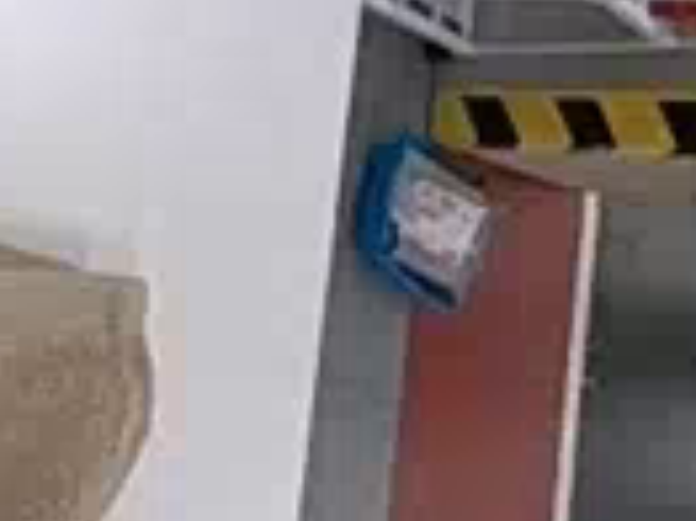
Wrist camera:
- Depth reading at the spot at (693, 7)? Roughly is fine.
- Roughly 175 cm.
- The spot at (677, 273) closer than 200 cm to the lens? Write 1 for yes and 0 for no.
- 0
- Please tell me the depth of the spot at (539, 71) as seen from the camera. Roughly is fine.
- Roughly 202 cm.
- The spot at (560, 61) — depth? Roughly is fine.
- Roughly 199 cm.
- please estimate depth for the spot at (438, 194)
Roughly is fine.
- Roughly 198 cm.
